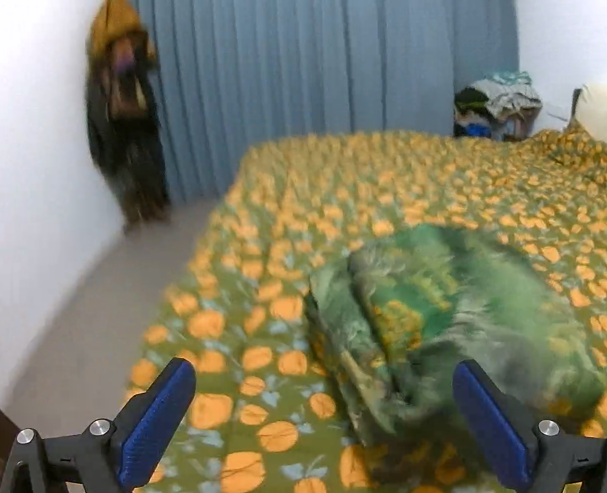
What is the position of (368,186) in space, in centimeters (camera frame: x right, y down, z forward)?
(17.9, -17.0, 84.4)

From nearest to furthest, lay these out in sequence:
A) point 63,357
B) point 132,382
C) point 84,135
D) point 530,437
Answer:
1. point 530,437
2. point 132,382
3. point 63,357
4. point 84,135

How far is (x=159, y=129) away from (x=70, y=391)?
1859 mm

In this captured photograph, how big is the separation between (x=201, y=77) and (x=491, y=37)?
221.1cm

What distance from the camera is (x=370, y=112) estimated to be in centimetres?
208.2

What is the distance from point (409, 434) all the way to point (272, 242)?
1.504 ft

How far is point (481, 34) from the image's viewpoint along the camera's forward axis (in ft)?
5.472

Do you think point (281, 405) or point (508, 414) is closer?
point (508, 414)

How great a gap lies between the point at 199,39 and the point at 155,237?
4.885 feet

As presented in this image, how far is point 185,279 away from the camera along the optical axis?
49.6 centimetres

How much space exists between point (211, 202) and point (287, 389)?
2.299m

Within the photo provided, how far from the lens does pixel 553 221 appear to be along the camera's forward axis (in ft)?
1.932

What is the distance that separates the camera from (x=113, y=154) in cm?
170.4

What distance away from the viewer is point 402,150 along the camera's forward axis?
1.231 metres

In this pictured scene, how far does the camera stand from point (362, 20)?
173.3cm

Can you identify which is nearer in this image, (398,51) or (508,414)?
(508,414)

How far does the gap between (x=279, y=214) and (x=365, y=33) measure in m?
1.861

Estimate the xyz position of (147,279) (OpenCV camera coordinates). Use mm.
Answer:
(-896, 172, 1612)

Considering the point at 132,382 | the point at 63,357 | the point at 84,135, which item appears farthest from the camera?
the point at 84,135

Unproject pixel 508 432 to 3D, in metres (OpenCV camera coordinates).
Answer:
(0.058, 0.052, 0.062)

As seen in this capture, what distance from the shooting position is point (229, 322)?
1.296 ft

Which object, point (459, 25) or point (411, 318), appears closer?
point (411, 318)

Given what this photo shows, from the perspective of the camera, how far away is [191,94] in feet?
6.512
